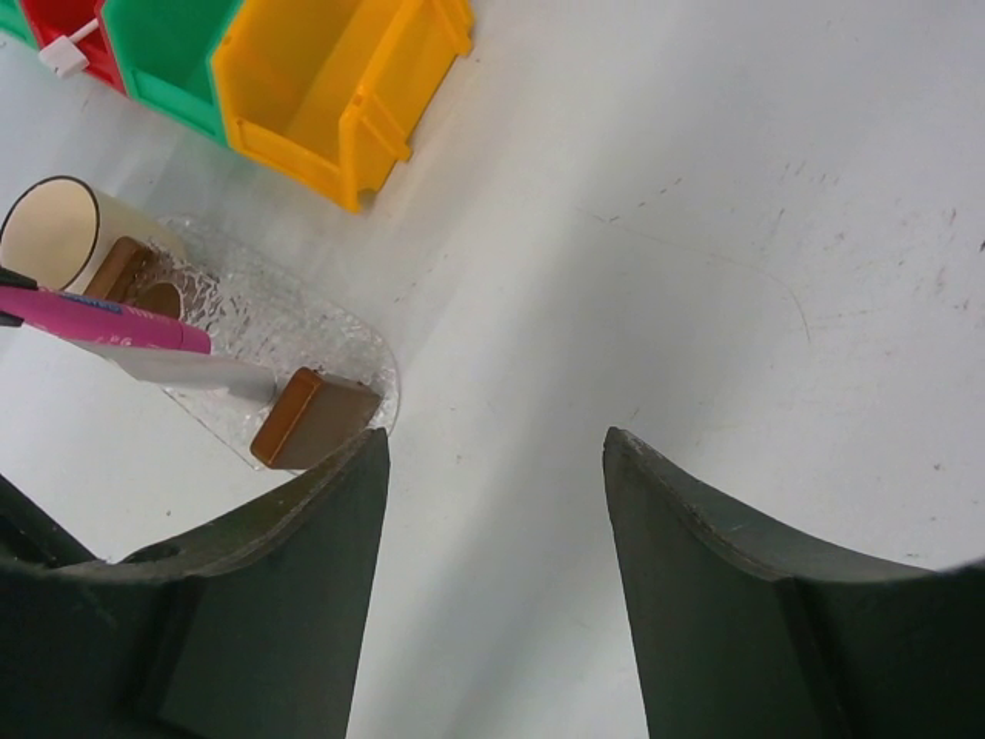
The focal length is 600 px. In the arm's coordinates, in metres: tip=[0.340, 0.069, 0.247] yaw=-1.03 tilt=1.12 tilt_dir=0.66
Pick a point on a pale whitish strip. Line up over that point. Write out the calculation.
Pale whitish strip: at (200, 371)
Spot straight below the gripper: (592, 478)
Offset right in the image: about -0.180 m
Offset up in the image: about 0.051 m
Image right, in the arm's axes = (cos(yaw), sin(yaw)) = (cos(-1.03), sin(-1.03)) = (0.515, -0.857)
Image up, in the arm's axes = (-sin(yaw), cos(yaw)) = (0.857, 0.515)
Move = offset right * image right + offset up * image up = -0.180 * (0.515, -0.857) + 0.051 * (0.857, 0.515) = (-0.049, 0.181) m
Goal = tip + move = (0.340, 0.069) + (-0.049, 0.181) = (0.291, 0.250) m
Length of the move = sqrt((-0.049)^2 + 0.181^2) = 0.188 m
Lined up before moving (within 0.02 m)? 0.188 >= 0.02, so no
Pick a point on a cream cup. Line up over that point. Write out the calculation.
Cream cup: at (54, 231)
Spot straight below the gripper: (592, 478)
Offset right in the image: about -0.369 m
Offset up in the image: about 0.178 m
Image right, in the arm's axes = (cos(yaw), sin(yaw)) = (cos(-1.03), sin(-1.03)) = (0.515, -0.857)
Image up, in the arm's axes = (-sin(yaw), cos(yaw)) = (0.857, 0.515)
Move = offset right * image right + offset up * image up = -0.369 * (0.515, -0.857) + 0.178 * (0.857, 0.515) = (-0.037, 0.408) m
Goal = tip + move = (0.340, 0.069) + (-0.037, 0.408) = (0.303, 0.477) m
Length of the move = sqrt((-0.037)^2 + 0.408^2) = 0.410 m
Lined up before moving (within 0.02 m)? 0.410 >= 0.02, so no
